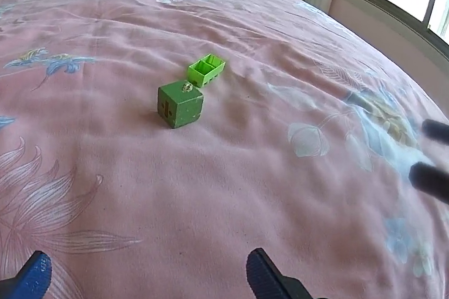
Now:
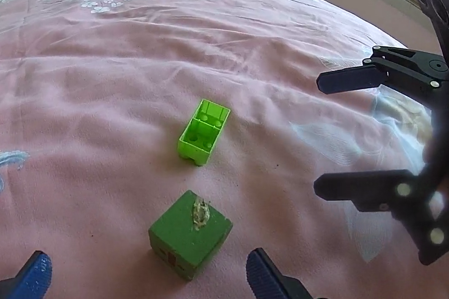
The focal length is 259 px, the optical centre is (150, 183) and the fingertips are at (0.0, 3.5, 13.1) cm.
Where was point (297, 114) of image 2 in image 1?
[275, 80]
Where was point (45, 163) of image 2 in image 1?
[108, 65]
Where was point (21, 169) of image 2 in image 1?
[93, 63]
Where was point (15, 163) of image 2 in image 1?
[90, 61]
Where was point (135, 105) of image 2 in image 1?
[169, 53]
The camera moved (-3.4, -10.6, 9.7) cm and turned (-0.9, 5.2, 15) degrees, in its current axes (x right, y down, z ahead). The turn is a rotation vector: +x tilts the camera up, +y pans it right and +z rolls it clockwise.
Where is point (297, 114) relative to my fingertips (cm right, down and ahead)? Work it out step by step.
In image 1: (275, 80)
Lens distortion: significant, but it mostly cancels in the depth
Corrected for the turn = (275, 80) rotated by (0.9, -5.2, -15) degrees = (218, 54)
Disparity in x = 218 - 297 = -79 px
Pixels from centre = 218 - 150 = 68 px
Depth = (focal length * move right - pixels from centre * move ahead) / disparity = (259 * (-3.4) - 68 * 9.7) / (-79) = (-880.6 - 659.6) / (-79) = -1540.2 / (-79) = 19.5 cm
Right of the camera ~ 12.8 cm
Down from the camera ~ -6.0 cm
From the fingertips = (right, down, depth) - fingertips = (12.8, -6.0, 19.5) - (0.0, 3.5, 13.1) = (12.8, -9.5, 6.4) cm
Between the fingers? no
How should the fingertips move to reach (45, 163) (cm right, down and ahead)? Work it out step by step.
In image 1: (108, 65)
Lens distortion: too large to triangulate
Depth by eye ~ 17.0 cm
Right of the camera ~ -7.3 cm
Down from the camera ~ -1.4 cm
From the fingertips = (right, down, depth) - fingertips = (-7.3, -1.4, 17.0) - (0.0, 3.5, 13.1) = (-7.3, -4.9, 3.9) cm
Between the fingers? no
